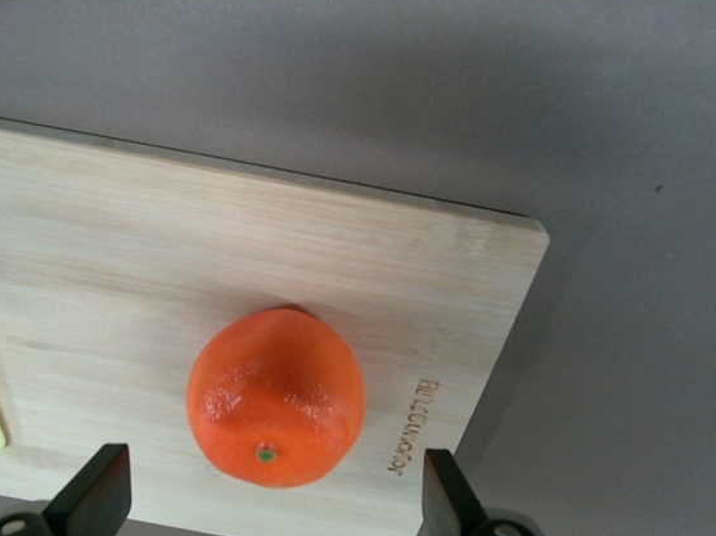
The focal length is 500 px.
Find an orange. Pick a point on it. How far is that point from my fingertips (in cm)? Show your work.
Where the fingertips would meet: at (277, 475), depth ~ 16.4 cm
Orange: at (275, 397), depth ~ 18.6 cm
Ahead = object depth - fingertip depth = 18.6 - 16.4 = 2.2 cm
Right of the fingertips ~ -0.2 cm
Down from the fingertips ~ -2.1 cm
Straight-line distance = sqrt(ahead**2 + right**2 + down**2) = sqrt(2.2**2 + (-0.2)**2 + (-2.1)**2) = 3.0 cm
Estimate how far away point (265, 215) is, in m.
0.205
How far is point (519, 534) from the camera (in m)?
0.103
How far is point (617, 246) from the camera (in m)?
0.215
